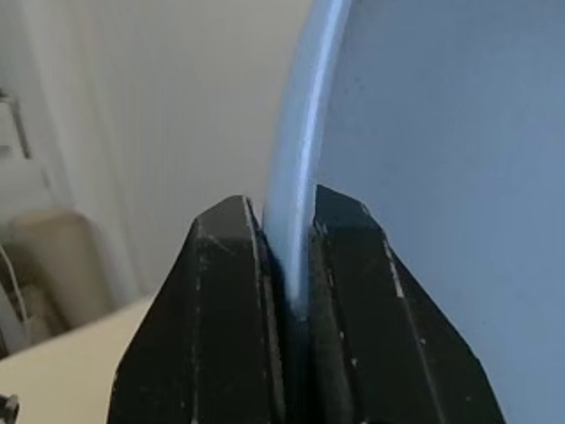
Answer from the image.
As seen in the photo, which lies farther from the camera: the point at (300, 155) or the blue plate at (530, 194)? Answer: The blue plate at (530, 194).
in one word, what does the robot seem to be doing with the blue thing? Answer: grasping
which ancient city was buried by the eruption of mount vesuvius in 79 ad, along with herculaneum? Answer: pompeii was buried by the eruption.
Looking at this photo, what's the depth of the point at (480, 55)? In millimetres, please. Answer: Around 148 mm.
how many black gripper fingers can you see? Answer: two fingers
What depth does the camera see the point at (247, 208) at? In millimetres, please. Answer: Around 83 mm.
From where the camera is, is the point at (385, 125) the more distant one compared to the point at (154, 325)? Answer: Yep.
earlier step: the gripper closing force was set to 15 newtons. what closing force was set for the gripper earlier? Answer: 15 newtons
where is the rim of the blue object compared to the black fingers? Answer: the blue rim is between the black fingers.
